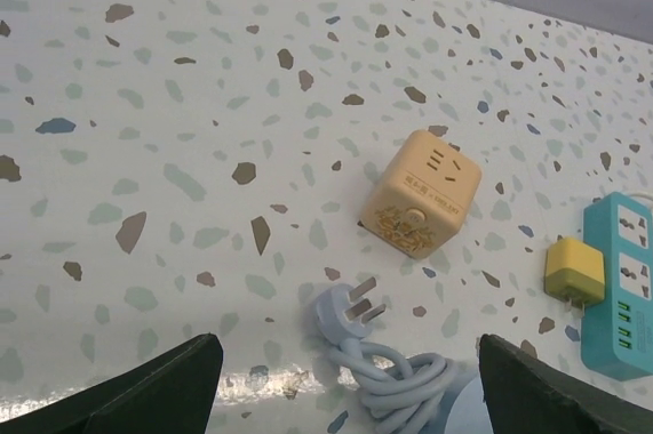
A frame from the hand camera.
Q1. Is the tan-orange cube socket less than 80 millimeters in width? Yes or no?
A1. Yes

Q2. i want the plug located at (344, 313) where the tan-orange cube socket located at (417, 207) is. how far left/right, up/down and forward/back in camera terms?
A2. 44 millimeters right, 64 millimeters up, 15 millimeters forward

